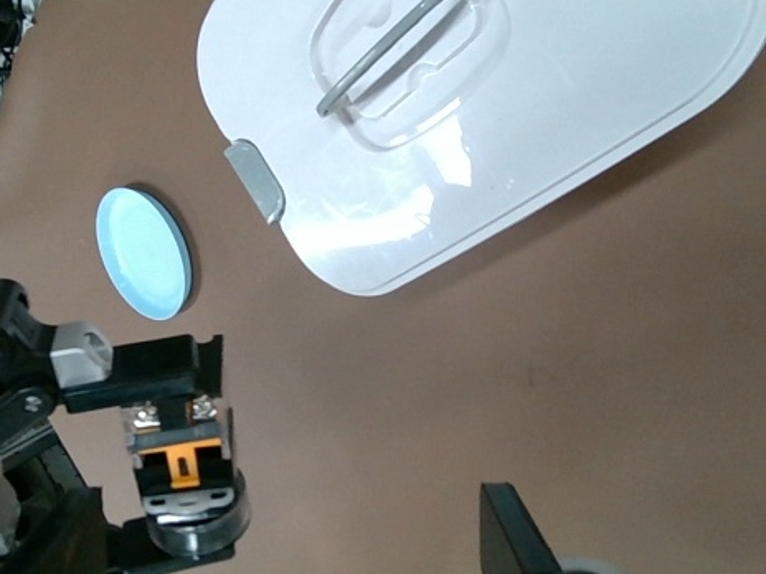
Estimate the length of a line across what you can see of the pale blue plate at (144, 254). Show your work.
Real span ≈ 18.5 cm
Edges: (113, 189), (175, 313)
Span in pixels = √((175 − 113)² + (313 − 189)²) = 139 px
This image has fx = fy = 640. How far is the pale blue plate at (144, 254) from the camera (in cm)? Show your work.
Depth = focal length × real span / span in pixels = 640 × 18.5 / 139 = 85.2 cm
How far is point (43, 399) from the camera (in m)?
0.226
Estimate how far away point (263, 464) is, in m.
0.872
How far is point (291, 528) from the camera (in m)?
0.884
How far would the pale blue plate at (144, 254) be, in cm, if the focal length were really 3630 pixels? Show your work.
Depth = focal length × real span / span in pixels = 3630 × 18.5 / 139 = 483.1 cm
